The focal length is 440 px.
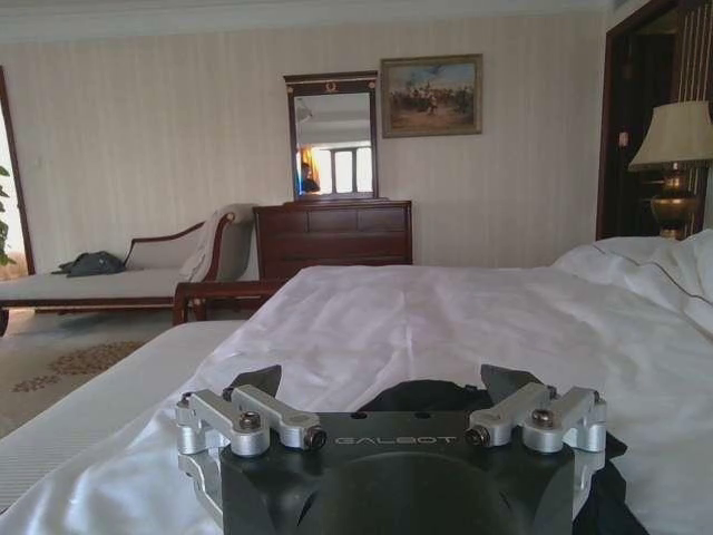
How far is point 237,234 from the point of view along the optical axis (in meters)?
3.15

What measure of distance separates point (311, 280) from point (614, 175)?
285.9 centimetres

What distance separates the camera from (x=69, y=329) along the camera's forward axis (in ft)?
10.63

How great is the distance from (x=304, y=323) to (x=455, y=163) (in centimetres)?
281.1

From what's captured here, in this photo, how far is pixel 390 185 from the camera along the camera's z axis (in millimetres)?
3539

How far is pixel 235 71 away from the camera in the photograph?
343.7 cm

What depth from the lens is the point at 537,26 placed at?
3.30m

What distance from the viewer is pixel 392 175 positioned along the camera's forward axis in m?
3.53

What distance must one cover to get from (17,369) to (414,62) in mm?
3332

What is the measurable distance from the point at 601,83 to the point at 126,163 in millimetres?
3810

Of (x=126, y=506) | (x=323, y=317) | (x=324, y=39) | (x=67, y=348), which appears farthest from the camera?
(x=324, y=39)

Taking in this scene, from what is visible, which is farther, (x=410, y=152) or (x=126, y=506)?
(x=410, y=152)

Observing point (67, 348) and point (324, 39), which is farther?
point (324, 39)

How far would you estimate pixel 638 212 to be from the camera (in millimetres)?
3292

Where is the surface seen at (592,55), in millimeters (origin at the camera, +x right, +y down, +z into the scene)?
(1778, -1661, 3317)

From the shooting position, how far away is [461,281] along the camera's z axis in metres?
1.35

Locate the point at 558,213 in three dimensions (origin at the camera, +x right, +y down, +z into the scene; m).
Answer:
(1.609, -0.482, 3.518)

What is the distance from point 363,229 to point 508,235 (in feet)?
4.09

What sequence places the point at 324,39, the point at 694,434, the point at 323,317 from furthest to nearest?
the point at 324,39
the point at 323,317
the point at 694,434

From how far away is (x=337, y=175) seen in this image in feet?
11.55

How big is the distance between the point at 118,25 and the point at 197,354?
3311mm

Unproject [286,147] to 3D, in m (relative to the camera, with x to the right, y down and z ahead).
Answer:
(-0.571, -1.007, 3.518)
